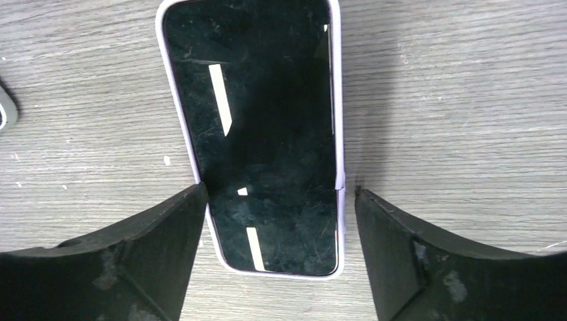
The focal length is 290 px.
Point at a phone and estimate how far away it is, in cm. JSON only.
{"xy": [251, 51], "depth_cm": 11.9}
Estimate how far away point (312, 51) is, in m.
0.116
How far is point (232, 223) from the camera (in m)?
0.161
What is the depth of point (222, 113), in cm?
13.3
